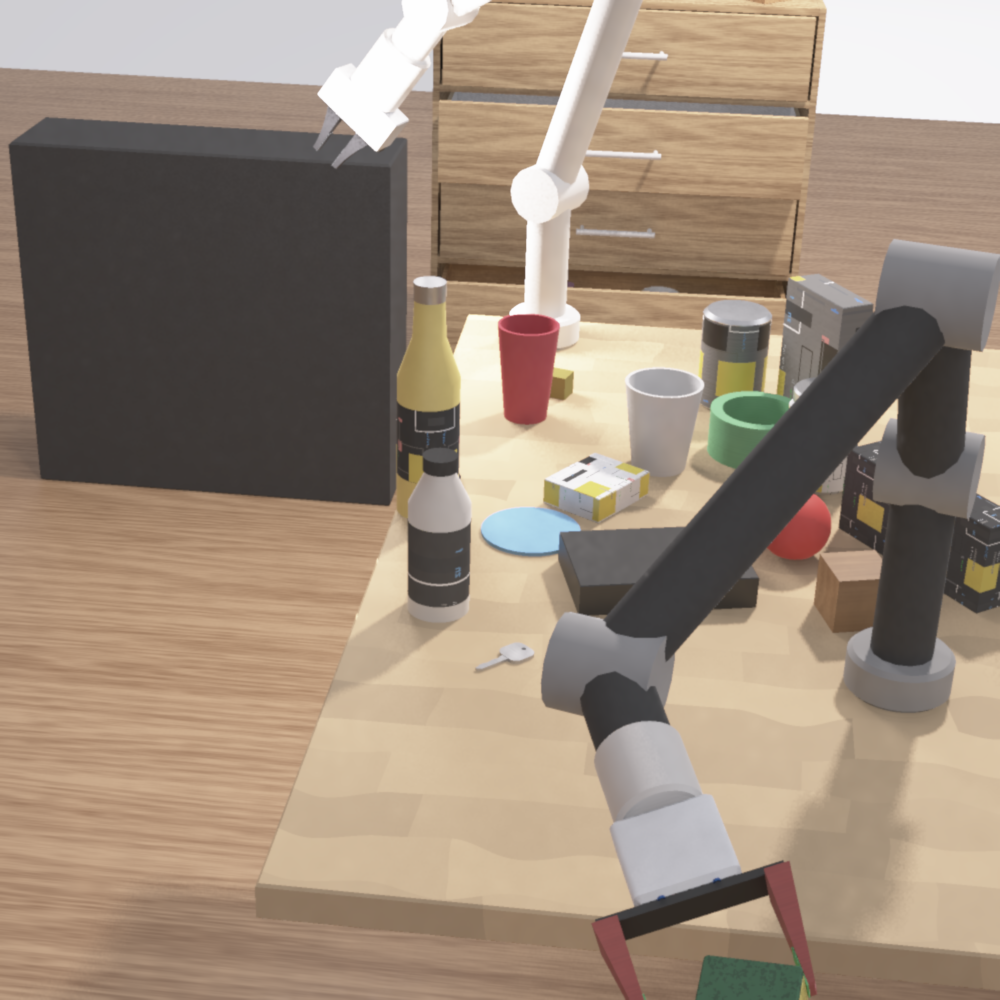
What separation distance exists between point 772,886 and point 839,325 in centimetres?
87.7

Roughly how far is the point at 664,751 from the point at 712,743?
0.28 m

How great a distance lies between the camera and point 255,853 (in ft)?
7.59

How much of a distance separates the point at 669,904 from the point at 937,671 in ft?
1.51

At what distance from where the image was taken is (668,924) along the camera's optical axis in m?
1.04

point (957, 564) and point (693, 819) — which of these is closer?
point (693, 819)

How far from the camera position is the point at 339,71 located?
7.012 feet

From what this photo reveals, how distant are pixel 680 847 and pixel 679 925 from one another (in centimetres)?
14.4

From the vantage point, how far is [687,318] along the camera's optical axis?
3.34m

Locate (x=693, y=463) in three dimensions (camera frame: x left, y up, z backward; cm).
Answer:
(-20.0, 3.8, -182.1)

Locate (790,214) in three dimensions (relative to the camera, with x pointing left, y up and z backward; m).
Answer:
(-0.550, 0.540, -3.337)

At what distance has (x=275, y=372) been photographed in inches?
123.59

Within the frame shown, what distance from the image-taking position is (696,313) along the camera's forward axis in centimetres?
333.4

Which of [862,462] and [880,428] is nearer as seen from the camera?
[862,462]

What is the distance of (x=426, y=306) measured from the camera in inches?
63.16

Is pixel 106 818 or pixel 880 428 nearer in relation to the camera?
pixel 880 428

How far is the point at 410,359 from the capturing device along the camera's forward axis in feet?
5.34
